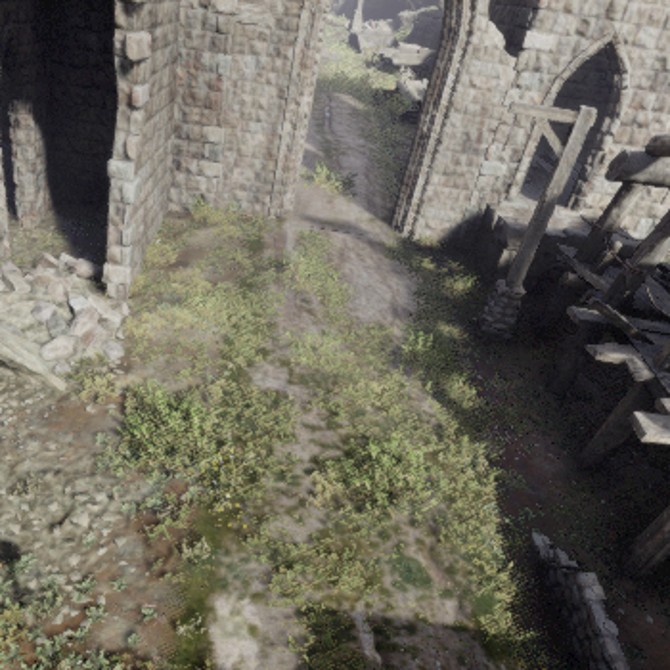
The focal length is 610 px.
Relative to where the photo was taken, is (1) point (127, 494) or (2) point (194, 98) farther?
(2) point (194, 98)

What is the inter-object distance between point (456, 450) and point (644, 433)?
121 inches

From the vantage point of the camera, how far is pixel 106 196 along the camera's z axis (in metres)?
17.5

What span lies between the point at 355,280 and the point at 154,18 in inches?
281

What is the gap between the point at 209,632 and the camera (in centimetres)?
721

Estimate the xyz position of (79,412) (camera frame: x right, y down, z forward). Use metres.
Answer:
(-4.51, 1.36, 10.15)

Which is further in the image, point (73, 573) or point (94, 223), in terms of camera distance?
point (94, 223)

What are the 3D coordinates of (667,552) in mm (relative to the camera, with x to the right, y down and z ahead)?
(4834, 3294, 9573)

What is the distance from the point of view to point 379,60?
123ft

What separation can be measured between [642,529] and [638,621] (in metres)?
1.99

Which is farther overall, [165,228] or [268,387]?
[165,228]

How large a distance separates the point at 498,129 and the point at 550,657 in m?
13.8

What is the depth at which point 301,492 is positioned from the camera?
9.64m

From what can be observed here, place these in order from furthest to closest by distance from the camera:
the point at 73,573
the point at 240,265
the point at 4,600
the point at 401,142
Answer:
the point at 401,142 → the point at 240,265 → the point at 73,573 → the point at 4,600

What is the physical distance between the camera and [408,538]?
367 inches

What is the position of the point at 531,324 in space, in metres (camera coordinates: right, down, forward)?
(4.65, -0.09, 16.25)

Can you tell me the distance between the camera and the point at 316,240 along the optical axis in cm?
1745

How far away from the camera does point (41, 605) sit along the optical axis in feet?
22.7

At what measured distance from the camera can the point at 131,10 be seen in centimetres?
1141

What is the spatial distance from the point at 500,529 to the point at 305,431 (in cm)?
359

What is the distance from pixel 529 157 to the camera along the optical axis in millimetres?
18630

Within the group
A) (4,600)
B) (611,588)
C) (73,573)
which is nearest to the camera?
(4,600)

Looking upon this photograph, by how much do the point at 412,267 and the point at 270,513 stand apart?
9651 millimetres
